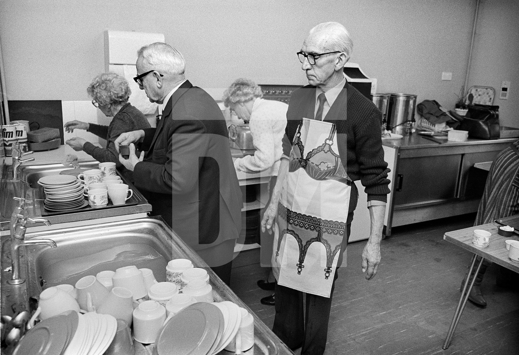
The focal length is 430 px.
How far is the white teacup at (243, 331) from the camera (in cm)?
89.9
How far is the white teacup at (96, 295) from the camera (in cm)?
97.7
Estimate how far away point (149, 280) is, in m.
1.107
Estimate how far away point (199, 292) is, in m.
1.024
